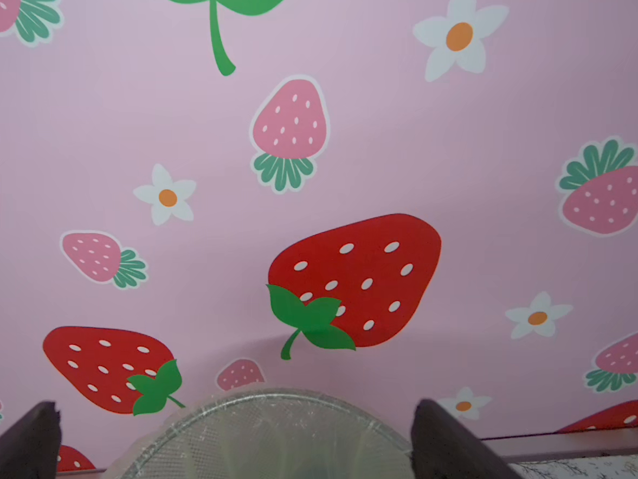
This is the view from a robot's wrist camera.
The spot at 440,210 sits 380 millimetres from the camera.
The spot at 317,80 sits 300 millimetres from the camera.
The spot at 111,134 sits 298 millimetres from the camera.
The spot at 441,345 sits 478 millimetres from the camera.
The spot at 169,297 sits 404 millimetres from the camera.
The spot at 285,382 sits 492 millimetres from the camera.
